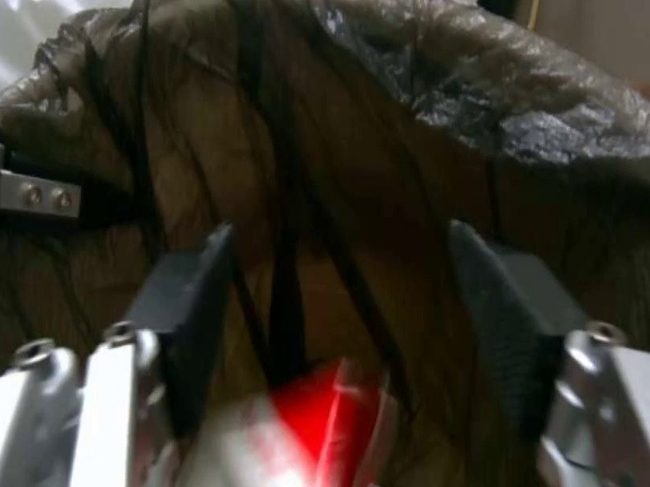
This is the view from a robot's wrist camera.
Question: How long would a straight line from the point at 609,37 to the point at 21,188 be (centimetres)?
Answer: 121.5 cm

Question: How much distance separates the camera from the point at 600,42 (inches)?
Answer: 38.9 in

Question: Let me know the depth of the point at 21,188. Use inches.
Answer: 6.1 in

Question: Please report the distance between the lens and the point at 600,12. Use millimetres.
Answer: 974 mm

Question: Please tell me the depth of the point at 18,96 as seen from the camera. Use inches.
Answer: 5.9 in

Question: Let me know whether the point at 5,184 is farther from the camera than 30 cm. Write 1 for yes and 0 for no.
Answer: 0

